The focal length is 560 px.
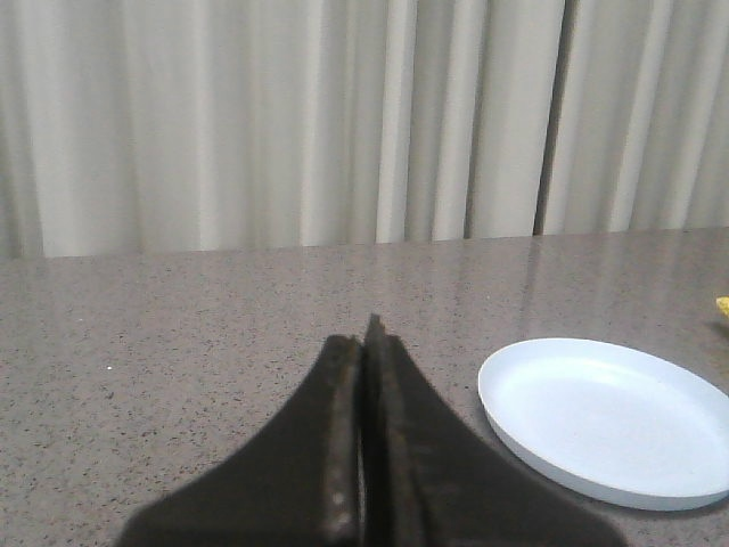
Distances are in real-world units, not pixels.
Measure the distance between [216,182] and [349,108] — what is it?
0.650 feet

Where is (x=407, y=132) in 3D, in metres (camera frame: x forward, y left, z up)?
(0.749, -0.056, 0.155)

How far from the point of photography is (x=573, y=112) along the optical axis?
0.80 meters

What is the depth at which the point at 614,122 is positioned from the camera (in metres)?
0.83

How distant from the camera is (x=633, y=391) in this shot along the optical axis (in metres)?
0.45

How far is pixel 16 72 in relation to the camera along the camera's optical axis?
25.12 inches

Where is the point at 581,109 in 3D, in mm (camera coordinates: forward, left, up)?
(806, -310, 198)

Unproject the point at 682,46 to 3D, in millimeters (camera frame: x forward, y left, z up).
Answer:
(815, -459, 292)

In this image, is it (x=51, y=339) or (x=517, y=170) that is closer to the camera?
(x=51, y=339)

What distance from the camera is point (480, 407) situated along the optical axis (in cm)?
42.3

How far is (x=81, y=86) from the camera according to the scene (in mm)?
643

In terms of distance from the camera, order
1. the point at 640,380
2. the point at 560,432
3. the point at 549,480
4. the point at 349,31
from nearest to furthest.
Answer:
1. the point at 549,480
2. the point at 560,432
3. the point at 640,380
4. the point at 349,31

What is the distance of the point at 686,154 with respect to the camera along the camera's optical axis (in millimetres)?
870

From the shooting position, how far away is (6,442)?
36.7 cm

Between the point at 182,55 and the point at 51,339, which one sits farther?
the point at 182,55

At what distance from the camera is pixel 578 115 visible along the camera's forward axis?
807mm

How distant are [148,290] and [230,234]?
161mm

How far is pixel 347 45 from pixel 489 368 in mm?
461

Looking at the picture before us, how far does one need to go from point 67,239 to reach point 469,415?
535 mm

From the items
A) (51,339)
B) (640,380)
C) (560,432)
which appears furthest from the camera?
(51,339)

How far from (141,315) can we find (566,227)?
0.63 meters

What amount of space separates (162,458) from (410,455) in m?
0.33

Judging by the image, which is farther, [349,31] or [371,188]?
[371,188]
